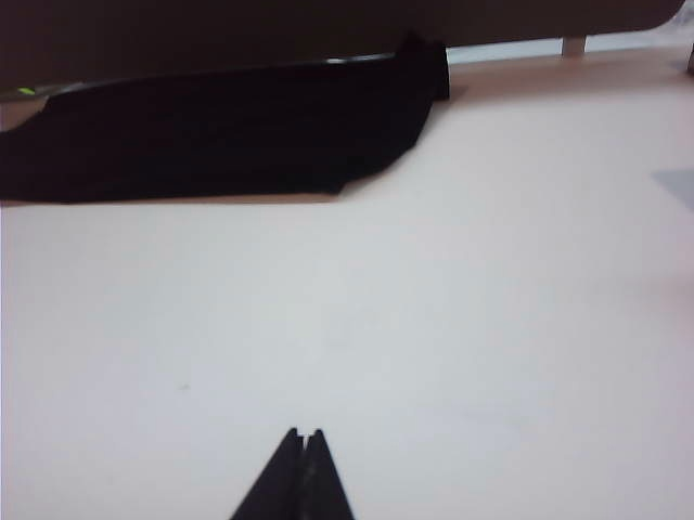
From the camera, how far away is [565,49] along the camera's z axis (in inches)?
21.95

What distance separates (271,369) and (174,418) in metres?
0.052

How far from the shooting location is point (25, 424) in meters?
0.253

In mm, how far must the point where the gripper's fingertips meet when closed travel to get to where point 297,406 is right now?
149

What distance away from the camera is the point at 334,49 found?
58.7 centimetres

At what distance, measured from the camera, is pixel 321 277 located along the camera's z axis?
31.5cm

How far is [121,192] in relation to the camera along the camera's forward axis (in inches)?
17.17

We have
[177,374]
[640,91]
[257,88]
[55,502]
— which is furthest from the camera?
[257,88]

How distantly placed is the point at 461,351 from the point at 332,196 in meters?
0.185

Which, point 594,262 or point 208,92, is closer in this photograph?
point 594,262

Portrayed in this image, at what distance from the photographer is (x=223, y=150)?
18.46 inches

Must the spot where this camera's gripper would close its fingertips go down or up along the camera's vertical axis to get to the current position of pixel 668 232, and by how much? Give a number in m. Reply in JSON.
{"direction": "up", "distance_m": 0.053}

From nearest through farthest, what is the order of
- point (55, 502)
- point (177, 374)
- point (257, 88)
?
point (55, 502) → point (177, 374) → point (257, 88)

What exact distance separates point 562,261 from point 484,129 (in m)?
0.195

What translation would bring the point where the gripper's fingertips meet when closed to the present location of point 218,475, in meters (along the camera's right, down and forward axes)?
(-0.050, 0.058, 0.122)

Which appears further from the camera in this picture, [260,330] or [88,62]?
[88,62]

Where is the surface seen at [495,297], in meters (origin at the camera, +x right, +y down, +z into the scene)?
(0.081, 0.022, 0.281)

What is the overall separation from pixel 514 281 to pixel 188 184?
0.942 ft

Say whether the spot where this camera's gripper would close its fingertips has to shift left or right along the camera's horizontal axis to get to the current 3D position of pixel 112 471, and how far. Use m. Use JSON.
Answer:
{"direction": "left", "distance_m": 0.100}

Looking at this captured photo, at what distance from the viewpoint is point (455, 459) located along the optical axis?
20.8cm

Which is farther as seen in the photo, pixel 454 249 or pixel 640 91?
pixel 640 91

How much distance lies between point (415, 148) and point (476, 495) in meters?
0.310

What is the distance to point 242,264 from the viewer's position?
33.6 centimetres

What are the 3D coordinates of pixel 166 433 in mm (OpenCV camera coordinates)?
(-89, 84, 237)

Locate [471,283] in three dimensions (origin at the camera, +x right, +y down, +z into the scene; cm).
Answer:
(7.0, 1.5, 29.2)

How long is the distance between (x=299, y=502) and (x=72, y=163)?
509 mm

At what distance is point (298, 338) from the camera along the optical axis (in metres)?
0.276
